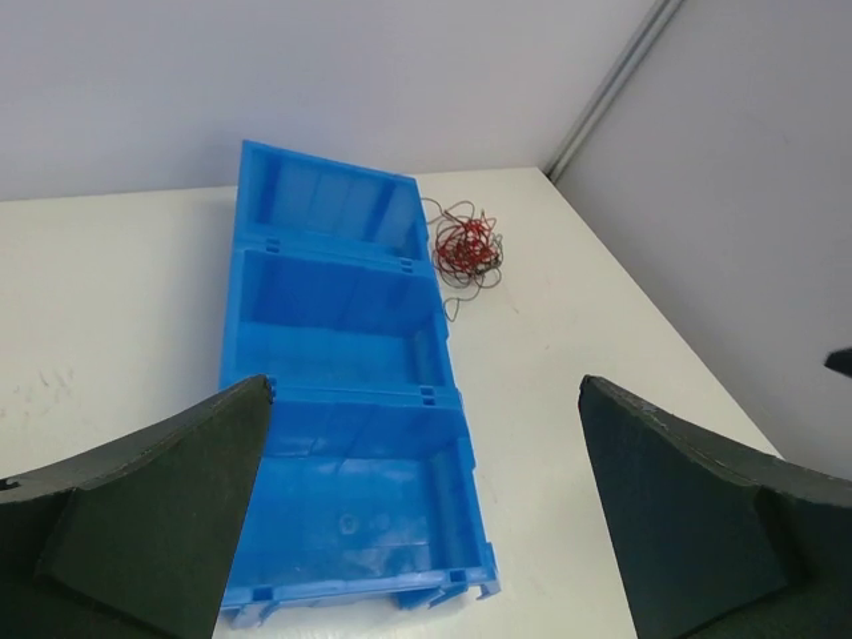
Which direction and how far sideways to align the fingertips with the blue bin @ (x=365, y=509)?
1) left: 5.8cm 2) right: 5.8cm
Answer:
1) left: 5.8cm
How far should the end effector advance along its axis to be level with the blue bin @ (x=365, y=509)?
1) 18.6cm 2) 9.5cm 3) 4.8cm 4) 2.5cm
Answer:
2) 9.5cm
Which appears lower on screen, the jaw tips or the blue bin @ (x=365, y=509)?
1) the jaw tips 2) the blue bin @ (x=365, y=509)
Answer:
2) the blue bin @ (x=365, y=509)
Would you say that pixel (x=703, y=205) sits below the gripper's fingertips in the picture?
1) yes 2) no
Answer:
2) no
